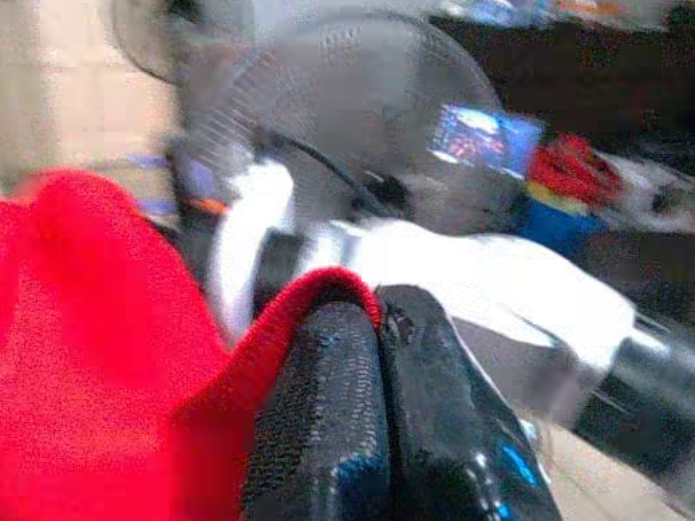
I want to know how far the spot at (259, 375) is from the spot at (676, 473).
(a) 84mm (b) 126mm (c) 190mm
c
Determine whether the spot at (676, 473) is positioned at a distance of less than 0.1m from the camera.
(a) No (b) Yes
a
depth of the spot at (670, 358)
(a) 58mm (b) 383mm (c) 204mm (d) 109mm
c
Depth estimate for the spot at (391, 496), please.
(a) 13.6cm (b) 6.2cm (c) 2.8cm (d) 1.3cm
b
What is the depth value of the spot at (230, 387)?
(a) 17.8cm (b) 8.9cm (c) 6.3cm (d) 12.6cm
b
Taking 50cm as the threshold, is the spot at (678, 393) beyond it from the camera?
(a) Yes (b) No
b
